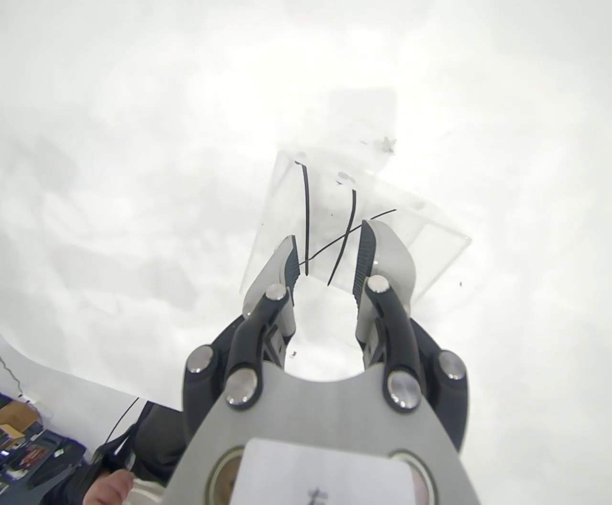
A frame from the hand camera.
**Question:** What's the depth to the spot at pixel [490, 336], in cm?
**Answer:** about 16.0 centimetres

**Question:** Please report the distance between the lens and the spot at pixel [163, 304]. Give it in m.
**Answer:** about 0.217 metres

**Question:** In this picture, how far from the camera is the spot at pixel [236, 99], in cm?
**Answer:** about 12.5 centimetres

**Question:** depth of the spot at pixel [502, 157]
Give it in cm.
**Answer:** about 11.2 centimetres

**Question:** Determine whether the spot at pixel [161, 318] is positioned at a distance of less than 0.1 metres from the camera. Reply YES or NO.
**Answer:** NO

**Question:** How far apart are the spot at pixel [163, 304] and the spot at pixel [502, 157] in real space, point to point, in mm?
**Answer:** about 300 millimetres

